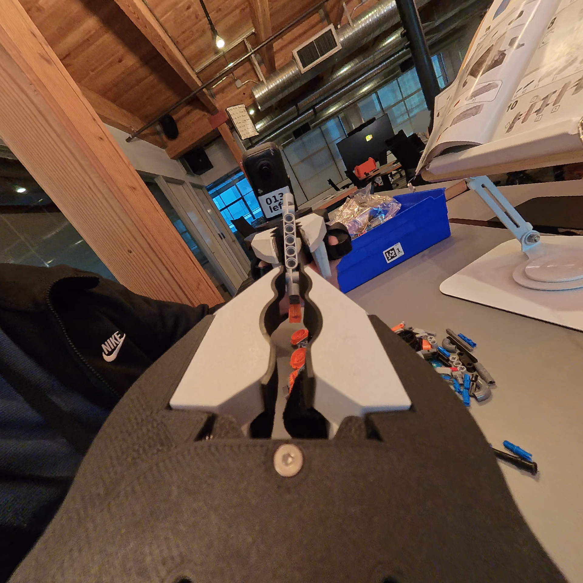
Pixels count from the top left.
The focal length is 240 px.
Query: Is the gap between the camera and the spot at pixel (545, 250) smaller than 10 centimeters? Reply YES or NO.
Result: NO.
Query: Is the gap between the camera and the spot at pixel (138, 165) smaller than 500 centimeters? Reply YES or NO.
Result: YES.
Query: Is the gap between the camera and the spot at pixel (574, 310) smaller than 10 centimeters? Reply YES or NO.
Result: NO.
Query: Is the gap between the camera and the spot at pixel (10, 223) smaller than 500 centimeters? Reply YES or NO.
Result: YES.
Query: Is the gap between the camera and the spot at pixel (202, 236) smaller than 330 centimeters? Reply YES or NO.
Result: NO.
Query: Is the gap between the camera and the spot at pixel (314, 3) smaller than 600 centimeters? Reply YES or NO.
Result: YES.
